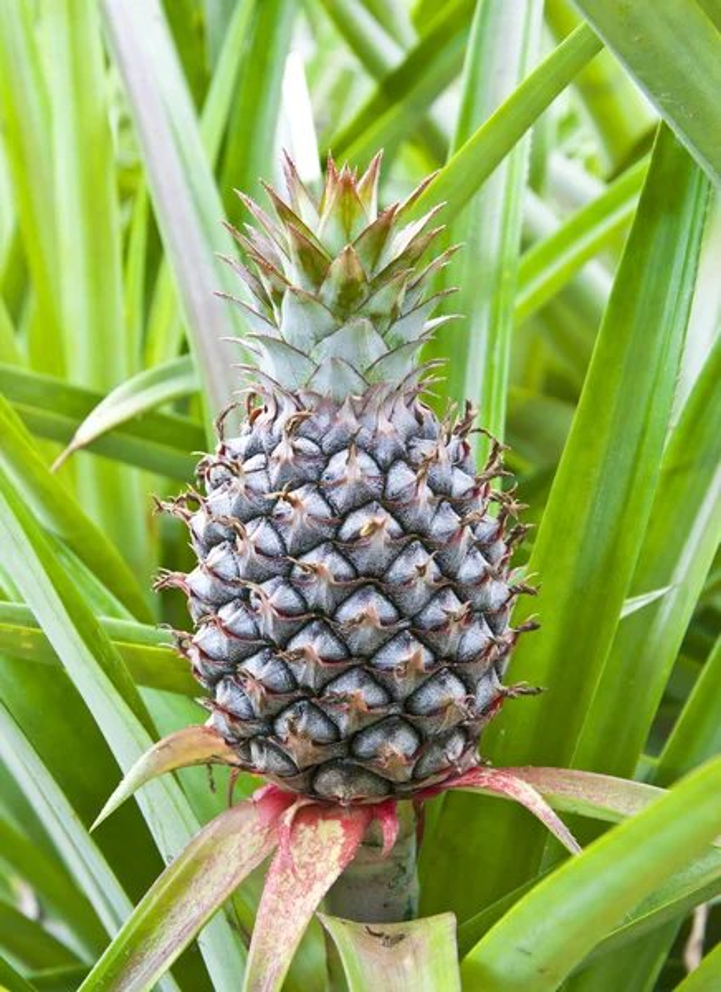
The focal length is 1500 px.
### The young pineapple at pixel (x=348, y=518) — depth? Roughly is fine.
Around 51 cm

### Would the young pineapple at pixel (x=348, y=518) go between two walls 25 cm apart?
Yes

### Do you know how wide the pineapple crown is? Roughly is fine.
Around 8 cm

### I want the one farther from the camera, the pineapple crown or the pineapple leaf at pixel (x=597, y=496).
The pineapple leaf

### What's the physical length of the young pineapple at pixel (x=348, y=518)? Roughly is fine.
Around 22 cm

